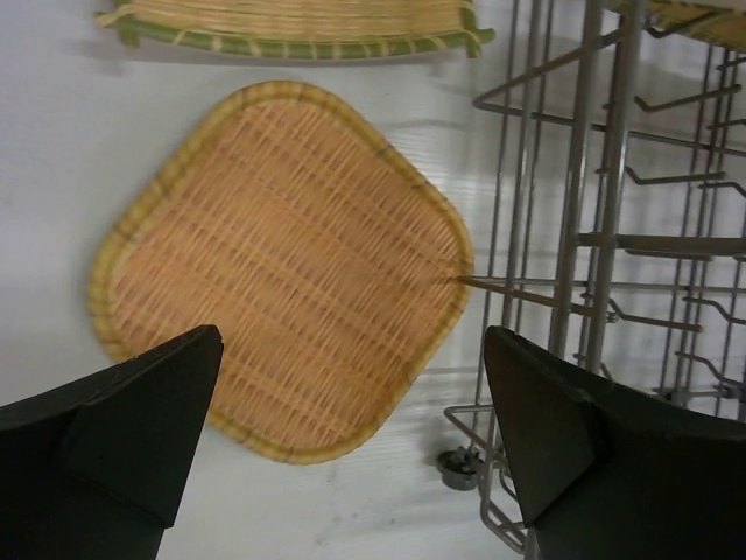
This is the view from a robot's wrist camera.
If you faced the camera, which of your ears, right or left, would be nearer to the rack at (x=577, y=233)?
left
If I poke the rack at (x=577, y=233) on its right side, will it slide toward the centre of the photo?
yes
